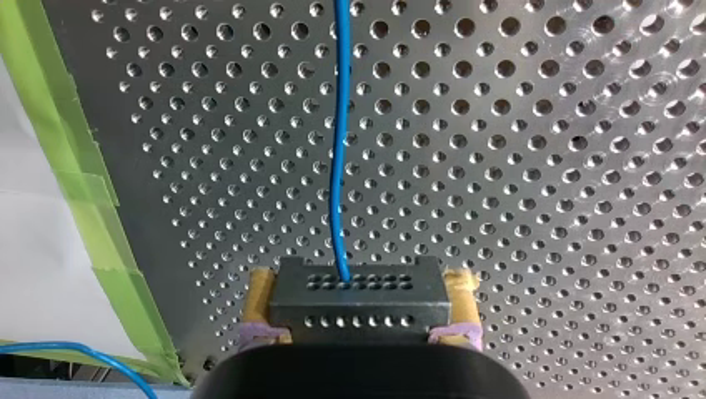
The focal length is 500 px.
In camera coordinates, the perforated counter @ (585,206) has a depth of 0.283 meters.
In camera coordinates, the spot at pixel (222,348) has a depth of 0.439 meters.
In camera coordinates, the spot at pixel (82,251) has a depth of 0.391 meters.
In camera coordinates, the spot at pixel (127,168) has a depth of 0.329 meters.
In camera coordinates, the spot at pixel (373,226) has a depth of 0.320 meters.
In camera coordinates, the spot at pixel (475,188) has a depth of 0.292 meters.
